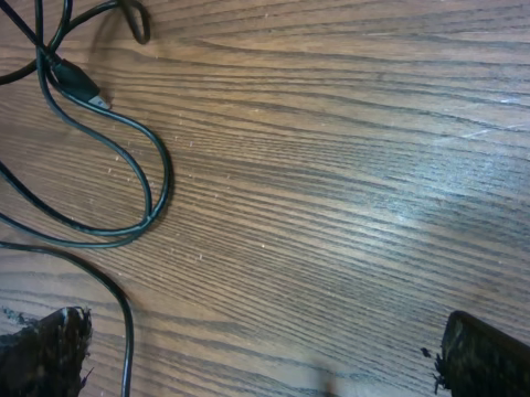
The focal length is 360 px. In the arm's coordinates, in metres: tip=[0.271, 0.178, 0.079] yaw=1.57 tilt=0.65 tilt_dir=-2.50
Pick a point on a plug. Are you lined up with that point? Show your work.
Plug: at (81, 85)
Going straight down, the gripper lands at: (346, 280)
Gap right in the picture: about -0.196 m
Gap up in the picture: about 0.129 m
Picture right, in the arm's axes = (cos(yaw), sin(yaw)) = (cos(1.57), sin(1.57)) = (0.001, 1.000)
Picture up, in the arm's axes = (-sin(yaw), cos(yaw)) = (-1.000, 0.001)
Move = gap right * picture right + gap up * picture up = -0.196 * (0.001, 1.000) + 0.129 * (-1.000, 0.001) = (-0.129, -0.196) m
Target = tip + move = (0.271, 0.178) + (-0.129, -0.196) = (0.142, -0.018) m
Length of the move = sqrt((-0.129)^2 + (-0.196)^2) = 0.235 m
Lined up (within 0.02 m)? 0.235 >= 0.02, so no
